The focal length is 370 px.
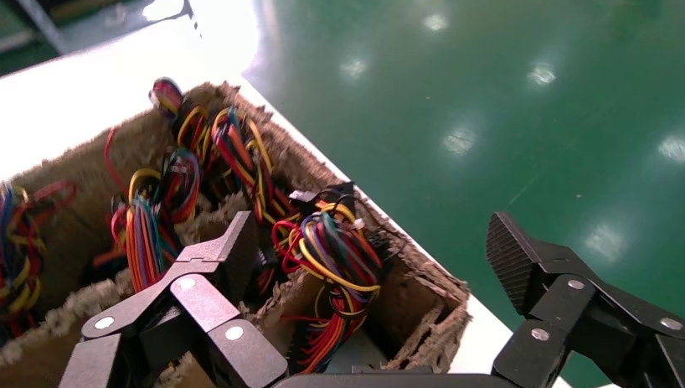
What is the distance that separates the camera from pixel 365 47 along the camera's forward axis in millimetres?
1990

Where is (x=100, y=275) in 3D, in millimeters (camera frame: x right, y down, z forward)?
(-177, 60, 266)

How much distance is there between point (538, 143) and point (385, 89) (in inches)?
28.55

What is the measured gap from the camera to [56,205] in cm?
24.4

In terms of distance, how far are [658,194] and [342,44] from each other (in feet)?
5.22

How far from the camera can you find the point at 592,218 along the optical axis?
1.28 m

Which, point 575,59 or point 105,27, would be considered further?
point 575,59

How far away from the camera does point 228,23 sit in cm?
228.0

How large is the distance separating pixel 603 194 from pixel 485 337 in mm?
1274

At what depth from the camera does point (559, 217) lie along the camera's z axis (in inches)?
50.86

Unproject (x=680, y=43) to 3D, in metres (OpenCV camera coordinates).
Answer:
(1.643, -0.728, 1.755)

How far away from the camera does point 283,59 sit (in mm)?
2000

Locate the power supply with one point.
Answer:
(337, 264)

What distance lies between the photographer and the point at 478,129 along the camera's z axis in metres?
1.57

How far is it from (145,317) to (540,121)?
5.782 ft

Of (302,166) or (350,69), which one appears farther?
(350,69)

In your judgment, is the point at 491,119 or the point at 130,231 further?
the point at 491,119

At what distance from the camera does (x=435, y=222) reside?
1329 millimetres
